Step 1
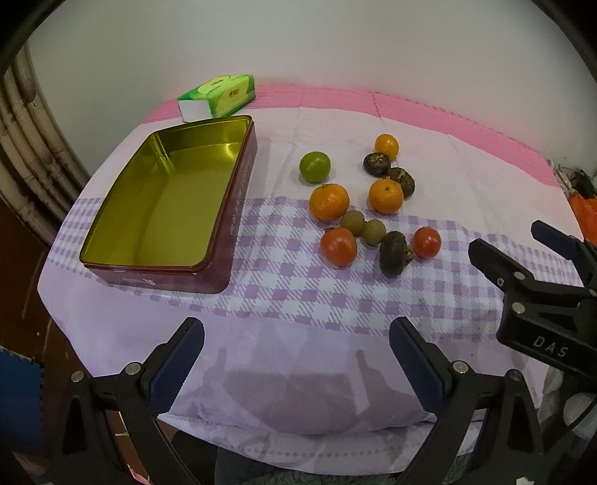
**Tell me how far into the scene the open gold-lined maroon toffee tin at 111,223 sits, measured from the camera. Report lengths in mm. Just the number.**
211

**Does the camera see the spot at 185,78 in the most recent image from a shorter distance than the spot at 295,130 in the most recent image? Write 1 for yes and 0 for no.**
0

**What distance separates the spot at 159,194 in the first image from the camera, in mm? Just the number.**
269

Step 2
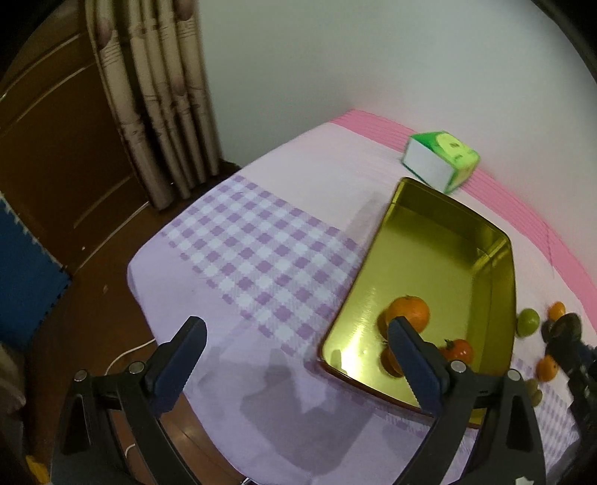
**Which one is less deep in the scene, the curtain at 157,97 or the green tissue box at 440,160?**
green tissue box

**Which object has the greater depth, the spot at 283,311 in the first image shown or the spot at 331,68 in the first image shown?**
spot at 331,68 in the first image shown

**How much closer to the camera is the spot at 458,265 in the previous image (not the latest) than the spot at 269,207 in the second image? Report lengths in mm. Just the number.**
69

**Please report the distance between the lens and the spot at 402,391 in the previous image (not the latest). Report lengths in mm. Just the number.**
152

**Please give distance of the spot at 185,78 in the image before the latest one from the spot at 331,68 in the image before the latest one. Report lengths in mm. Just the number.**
383

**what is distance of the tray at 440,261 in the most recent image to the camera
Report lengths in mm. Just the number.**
238

